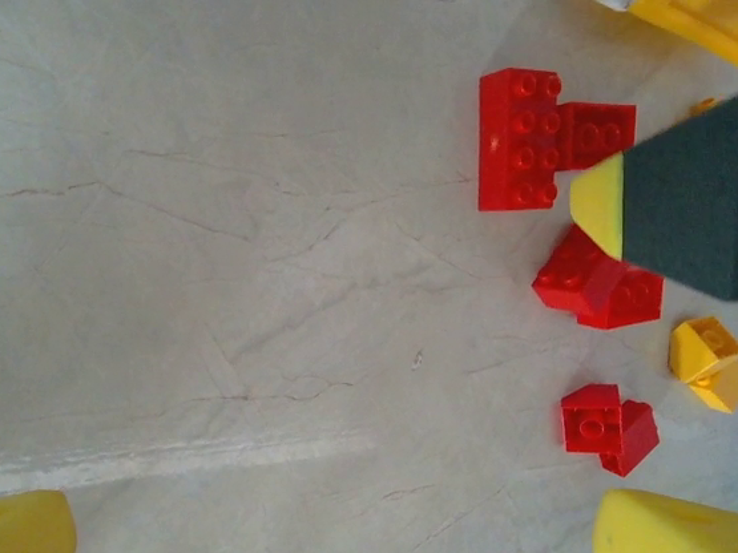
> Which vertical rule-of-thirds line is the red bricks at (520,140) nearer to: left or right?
Right.
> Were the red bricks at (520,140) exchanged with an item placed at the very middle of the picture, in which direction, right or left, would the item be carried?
Right.
